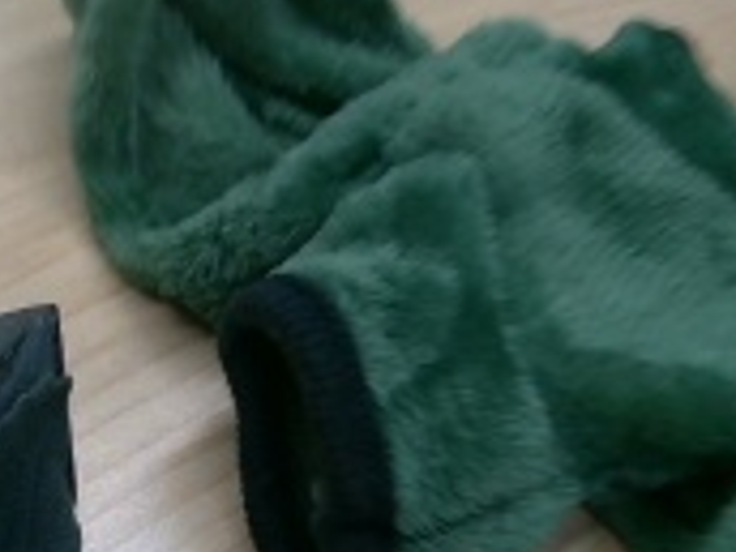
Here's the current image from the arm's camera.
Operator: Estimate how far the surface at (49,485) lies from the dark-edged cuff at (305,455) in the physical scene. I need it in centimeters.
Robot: 6.3
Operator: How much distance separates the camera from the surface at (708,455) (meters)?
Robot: 0.171
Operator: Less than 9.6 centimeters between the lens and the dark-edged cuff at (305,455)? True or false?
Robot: false
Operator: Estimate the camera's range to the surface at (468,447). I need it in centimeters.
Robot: 15.4
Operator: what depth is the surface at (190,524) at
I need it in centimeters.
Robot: 15.0
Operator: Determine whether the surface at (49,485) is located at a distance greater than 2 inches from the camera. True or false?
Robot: true
